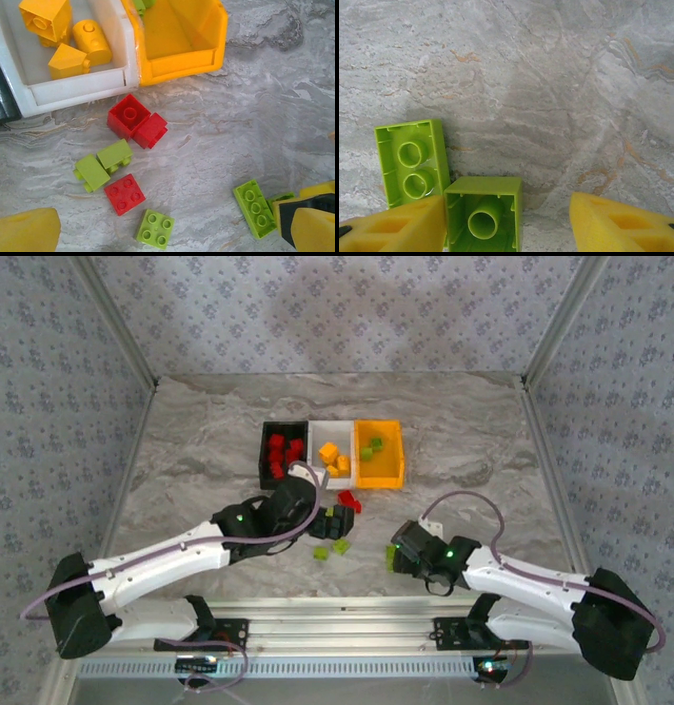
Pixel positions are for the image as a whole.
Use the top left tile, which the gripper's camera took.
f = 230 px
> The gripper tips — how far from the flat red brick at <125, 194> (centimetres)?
My estimate: 15.3 centimetres.
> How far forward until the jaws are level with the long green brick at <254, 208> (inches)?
Something like 5.9 inches.
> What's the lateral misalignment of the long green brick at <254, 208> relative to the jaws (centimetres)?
9.7 centimetres to the right or so.
